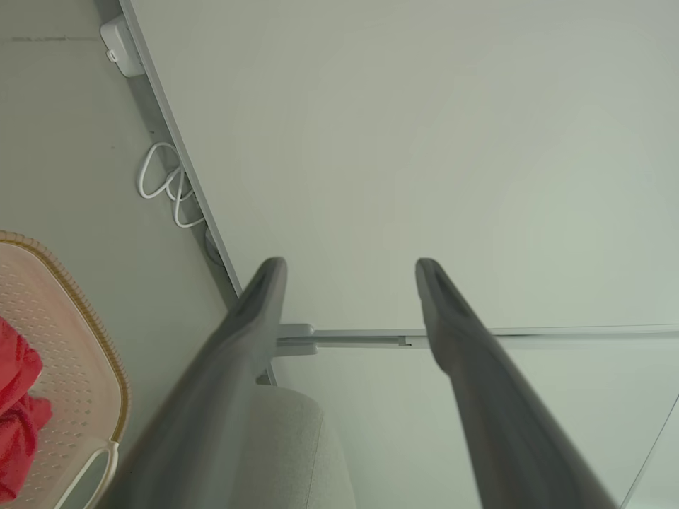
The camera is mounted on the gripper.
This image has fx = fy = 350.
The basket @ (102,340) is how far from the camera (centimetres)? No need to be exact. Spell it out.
forty-two centimetres
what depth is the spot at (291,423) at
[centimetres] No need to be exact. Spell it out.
sixty-six centimetres
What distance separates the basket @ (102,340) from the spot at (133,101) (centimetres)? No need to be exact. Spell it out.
fifty centimetres
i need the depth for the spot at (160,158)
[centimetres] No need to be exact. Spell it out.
seventy-six centimetres
